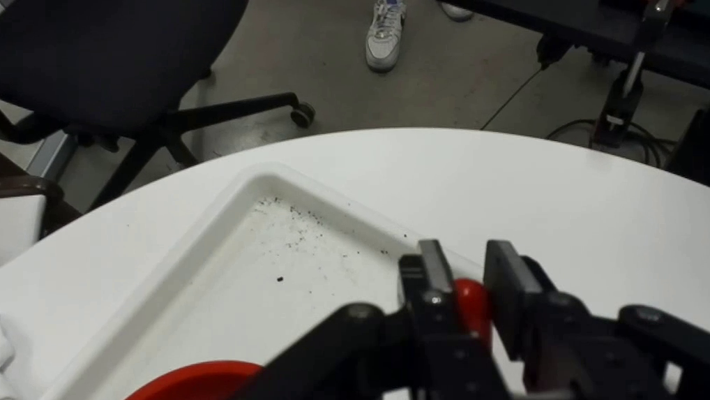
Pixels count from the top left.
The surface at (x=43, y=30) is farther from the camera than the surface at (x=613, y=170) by 559 mm.
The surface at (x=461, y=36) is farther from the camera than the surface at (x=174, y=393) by 1298 mm.
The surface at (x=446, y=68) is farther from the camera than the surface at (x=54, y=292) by 1124 mm.
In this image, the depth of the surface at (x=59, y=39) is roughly 946 mm.
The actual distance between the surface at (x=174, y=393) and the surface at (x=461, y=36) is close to 1504 mm.
